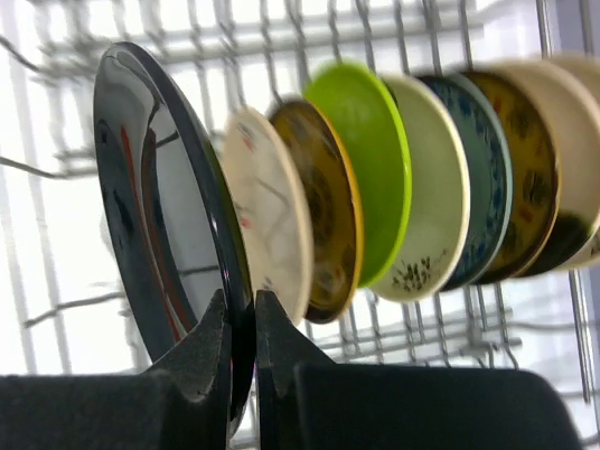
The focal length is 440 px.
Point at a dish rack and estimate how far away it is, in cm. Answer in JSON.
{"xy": [240, 30], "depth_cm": 35.9}
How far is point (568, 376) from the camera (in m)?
0.393
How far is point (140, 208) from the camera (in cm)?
21.4
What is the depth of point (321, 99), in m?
0.293
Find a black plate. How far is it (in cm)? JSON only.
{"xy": [178, 245], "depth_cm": 19.8}
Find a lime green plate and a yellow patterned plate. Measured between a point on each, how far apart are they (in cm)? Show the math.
Lime green plate: pixel (347, 92), depth ≈ 26.9 cm
Yellow patterned plate: pixel (317, 151), depth ≈ 27.5 cm
Offset across the image ≈ 4.0 cm
Depth offset = 27.5 - 26.9 = 0.6 cm
Total distance = √(offset across the image² + depth offset²) = √(4.0² + 0.6²) = 4.0 cm
